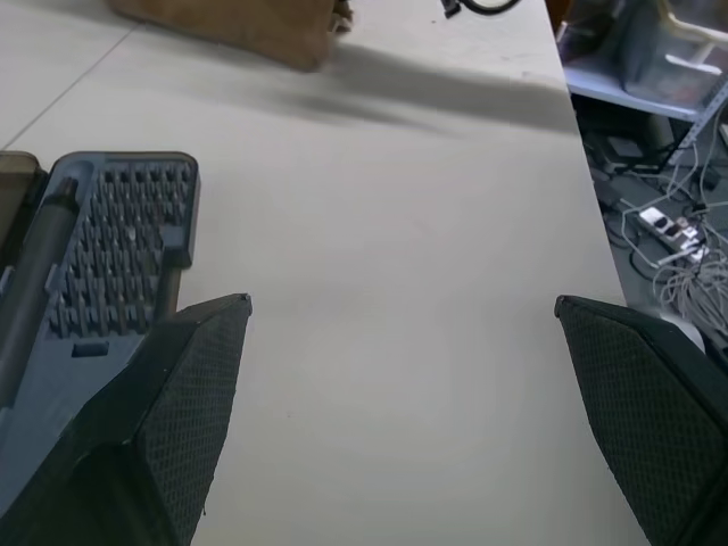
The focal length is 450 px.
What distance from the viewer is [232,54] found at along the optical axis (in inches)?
14.74

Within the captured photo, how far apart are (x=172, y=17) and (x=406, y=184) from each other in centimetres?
25.5

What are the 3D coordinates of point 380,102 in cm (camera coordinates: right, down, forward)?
(1.4, -13.6, 35.5)

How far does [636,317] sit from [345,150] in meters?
0.260

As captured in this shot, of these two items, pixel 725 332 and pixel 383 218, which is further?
pixel 725 332

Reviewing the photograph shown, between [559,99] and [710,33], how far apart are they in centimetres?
117.4

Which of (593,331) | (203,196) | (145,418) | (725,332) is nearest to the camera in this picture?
(145,418)

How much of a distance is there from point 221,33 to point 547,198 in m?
0.293

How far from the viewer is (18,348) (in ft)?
0.616

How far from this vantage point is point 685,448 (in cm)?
6.2

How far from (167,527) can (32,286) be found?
0.631 ft

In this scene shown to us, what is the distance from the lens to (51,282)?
0.206 m

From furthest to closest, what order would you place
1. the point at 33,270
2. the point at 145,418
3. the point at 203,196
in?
the point at 203,196, the point at 33,270, the point at 145,418

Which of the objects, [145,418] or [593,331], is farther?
[593,331]

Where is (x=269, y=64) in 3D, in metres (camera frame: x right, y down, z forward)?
(-0.078, -0.176, 0.371)

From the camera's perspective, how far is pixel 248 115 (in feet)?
1.064

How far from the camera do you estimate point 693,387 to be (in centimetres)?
6.2

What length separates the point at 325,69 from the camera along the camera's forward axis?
376 millimetres

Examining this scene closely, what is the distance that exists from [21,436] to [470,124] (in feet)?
1.106

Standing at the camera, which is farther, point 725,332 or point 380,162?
point 725,332

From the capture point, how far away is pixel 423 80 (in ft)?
1.269

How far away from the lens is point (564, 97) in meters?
0.407

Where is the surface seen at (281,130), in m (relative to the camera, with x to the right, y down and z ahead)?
(-0.058, -0.103, 0.318)
